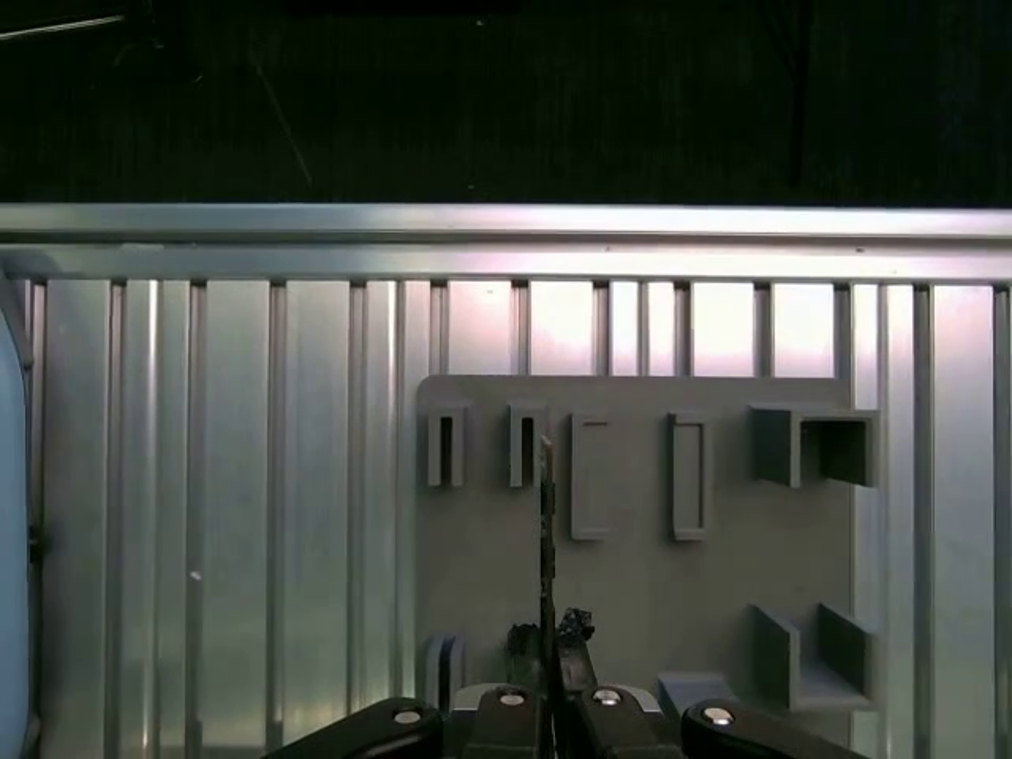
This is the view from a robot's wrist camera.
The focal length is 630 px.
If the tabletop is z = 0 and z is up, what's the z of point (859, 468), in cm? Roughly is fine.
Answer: 4
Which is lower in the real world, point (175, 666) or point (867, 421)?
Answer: point (175, 666)
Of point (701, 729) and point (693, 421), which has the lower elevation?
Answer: point (693, 421)
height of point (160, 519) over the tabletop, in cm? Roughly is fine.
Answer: 0
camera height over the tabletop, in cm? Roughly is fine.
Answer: 31
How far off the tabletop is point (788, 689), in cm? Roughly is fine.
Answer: 4
